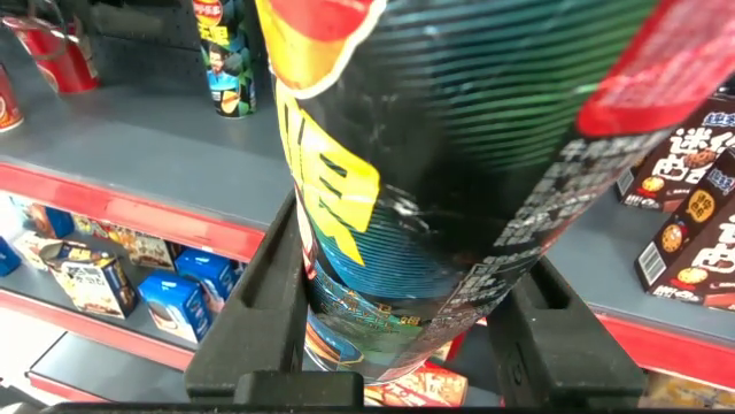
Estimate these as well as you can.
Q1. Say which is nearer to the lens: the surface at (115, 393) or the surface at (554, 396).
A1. surface at (554, 396)

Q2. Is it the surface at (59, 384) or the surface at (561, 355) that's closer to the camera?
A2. surface at (561, 355)

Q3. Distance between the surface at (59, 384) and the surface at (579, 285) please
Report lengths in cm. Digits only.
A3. 127.4

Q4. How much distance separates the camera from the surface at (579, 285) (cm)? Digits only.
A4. 38.1

